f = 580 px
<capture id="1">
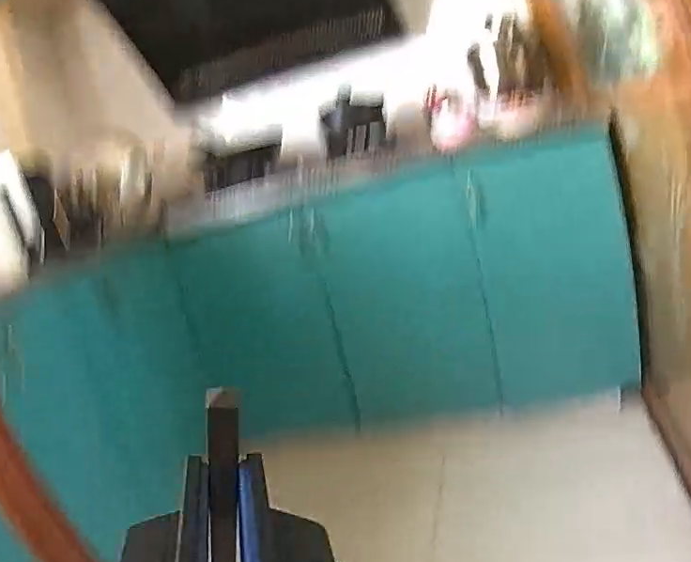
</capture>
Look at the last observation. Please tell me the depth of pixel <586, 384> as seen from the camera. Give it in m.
~1.47 m
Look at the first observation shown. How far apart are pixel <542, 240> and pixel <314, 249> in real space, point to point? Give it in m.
~0.59 m
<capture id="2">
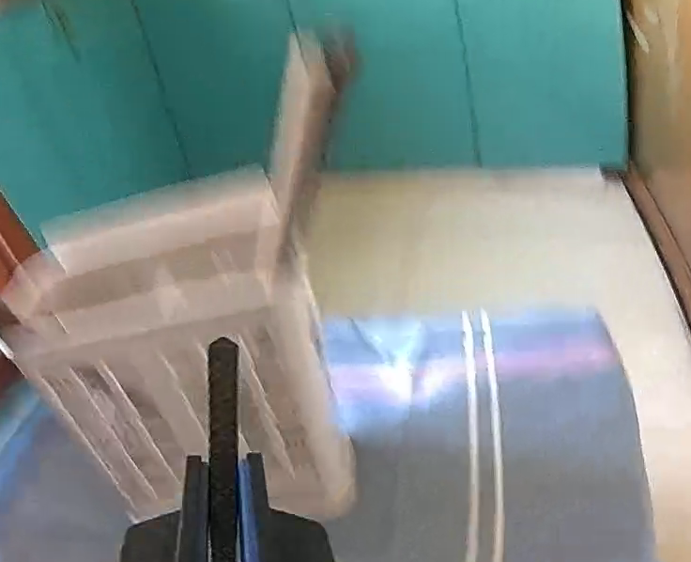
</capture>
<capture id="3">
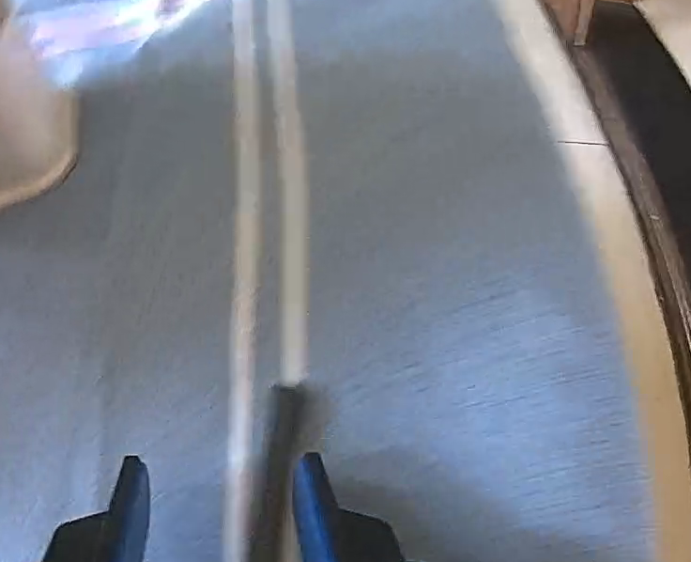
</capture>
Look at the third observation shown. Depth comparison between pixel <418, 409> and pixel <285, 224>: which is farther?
pixel <285, 224>
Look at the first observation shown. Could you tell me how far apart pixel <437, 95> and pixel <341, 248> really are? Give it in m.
~0.63 m
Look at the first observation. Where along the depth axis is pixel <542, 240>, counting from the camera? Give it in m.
~1.40 m
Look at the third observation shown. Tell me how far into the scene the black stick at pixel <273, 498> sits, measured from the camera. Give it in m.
~0.12 m
